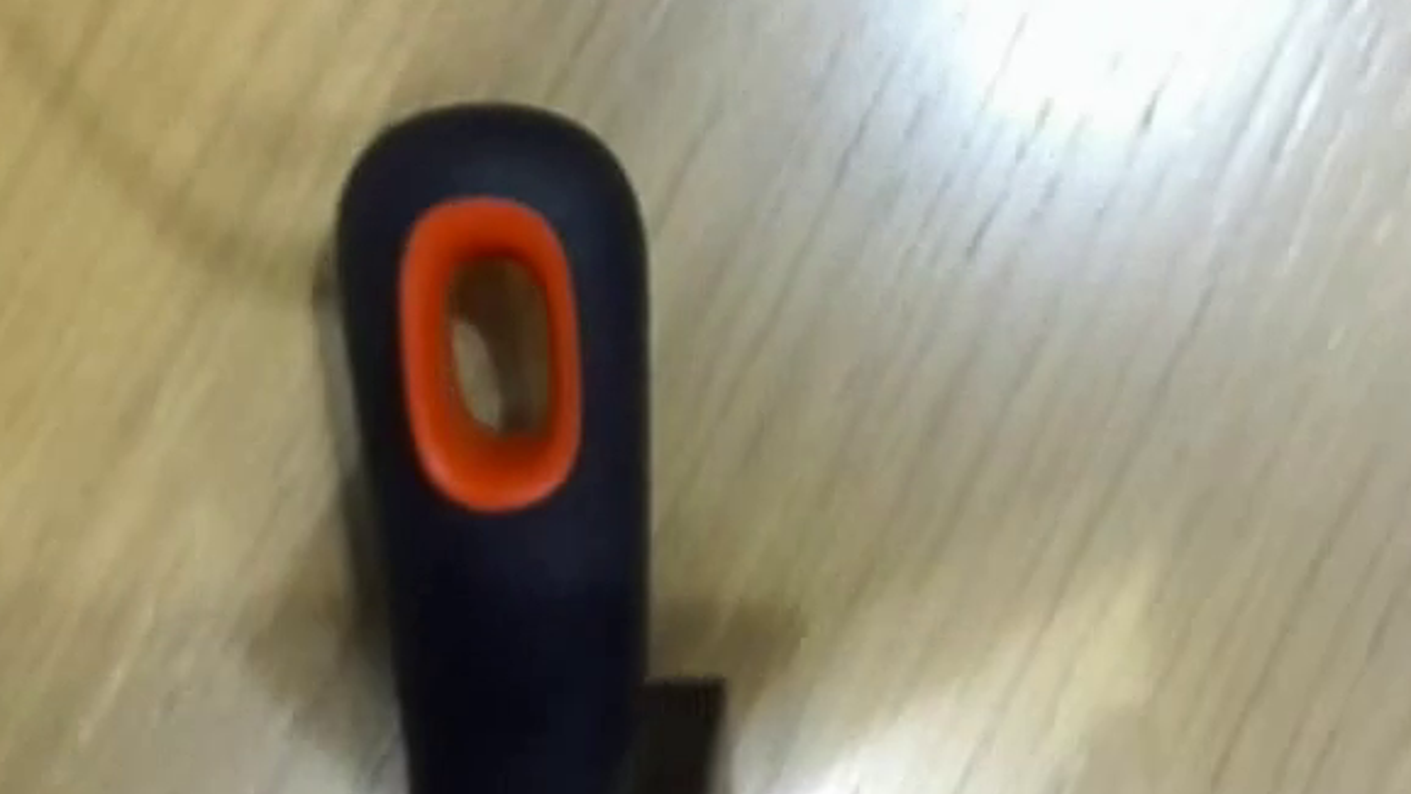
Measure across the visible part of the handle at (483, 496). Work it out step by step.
Physical span: about 3.1 cm
Endpoints: (373, 509), (647, 478)
Span in pixels = sqrt((647 - 373)^2 + (509 - 478)^2) = 276 px
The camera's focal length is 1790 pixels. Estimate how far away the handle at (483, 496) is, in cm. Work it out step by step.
Distance = focal length * physical span / span in pixels = 1790 * 3.1 / 276 = 20.1 cm
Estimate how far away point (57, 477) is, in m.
0.246
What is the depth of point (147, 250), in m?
0.244
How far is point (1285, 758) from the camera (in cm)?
27.2
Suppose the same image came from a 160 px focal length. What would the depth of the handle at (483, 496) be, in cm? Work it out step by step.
Distance = focal length * physical span / span in pixels = 160 * 3.1 / 276 = 1.8 cm
